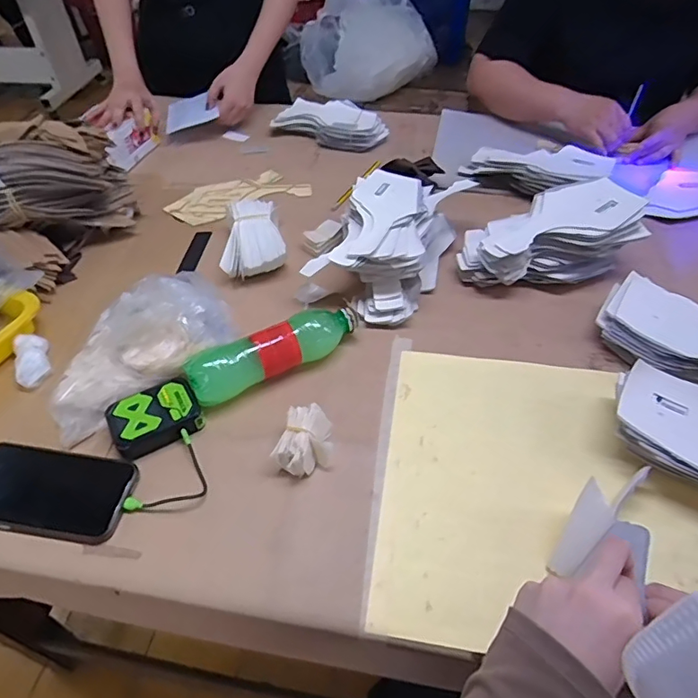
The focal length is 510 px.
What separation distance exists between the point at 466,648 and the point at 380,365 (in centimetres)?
31.1

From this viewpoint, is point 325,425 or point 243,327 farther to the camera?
point 243,327

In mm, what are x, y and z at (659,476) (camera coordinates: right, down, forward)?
(304, 125, 500)

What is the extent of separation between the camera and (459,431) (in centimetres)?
54.6

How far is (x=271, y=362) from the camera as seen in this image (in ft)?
1.887

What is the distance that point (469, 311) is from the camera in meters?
0.665

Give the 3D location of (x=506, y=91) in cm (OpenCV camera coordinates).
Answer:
(30.0, -49.2, 97.7)

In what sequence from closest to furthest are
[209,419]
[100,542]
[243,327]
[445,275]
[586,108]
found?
1. [100,542]
2. [209,419]
3. [243,327]
4. [445,275]
5. [586,108]

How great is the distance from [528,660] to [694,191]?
0.823 metres

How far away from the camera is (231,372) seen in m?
0.558

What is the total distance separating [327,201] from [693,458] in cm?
62.6

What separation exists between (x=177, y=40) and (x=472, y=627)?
3.689ft

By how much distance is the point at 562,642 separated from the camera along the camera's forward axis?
0.946ft

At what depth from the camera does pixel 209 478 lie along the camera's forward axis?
0.509 metres

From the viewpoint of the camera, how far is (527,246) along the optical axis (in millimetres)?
641

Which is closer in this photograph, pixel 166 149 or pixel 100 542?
pixel 100 542

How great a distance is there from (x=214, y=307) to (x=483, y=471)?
358 millimetres

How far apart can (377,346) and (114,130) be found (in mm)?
619

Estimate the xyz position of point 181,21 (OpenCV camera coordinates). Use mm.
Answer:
(-325, -637, 996)

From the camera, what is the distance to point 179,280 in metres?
0.629

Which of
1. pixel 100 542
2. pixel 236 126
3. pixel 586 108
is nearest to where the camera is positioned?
pixel 100 542

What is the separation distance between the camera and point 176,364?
56.9 centimetres

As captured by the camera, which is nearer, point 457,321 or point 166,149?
point 457,321
